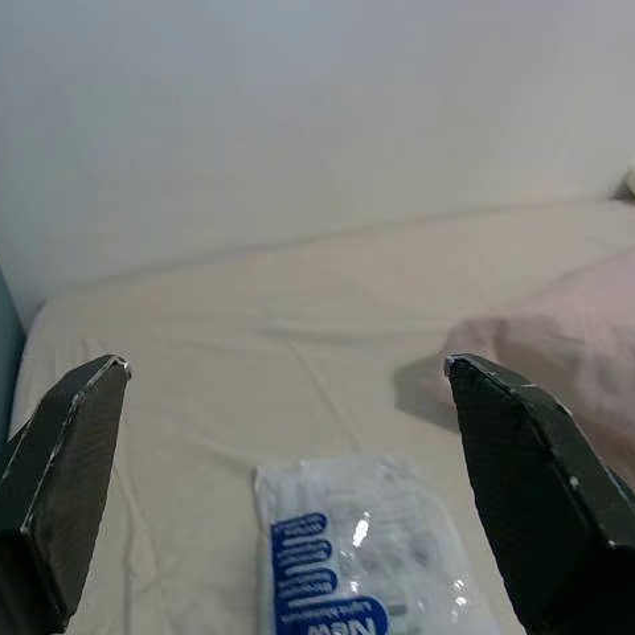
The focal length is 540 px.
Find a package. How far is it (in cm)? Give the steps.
Position in the image: (361, 552)
Opposite edges: (261, 545), (461, 545)
Apparent size = 461 - 261 = 200 px
Real size: about 17.8 cm
Distance = focal length * real size / apparent size = 540 * 17.8 / 200 = 48.1 cm
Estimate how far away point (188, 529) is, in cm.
53.5
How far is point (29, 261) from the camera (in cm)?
82.5
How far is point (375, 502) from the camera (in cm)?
52.1
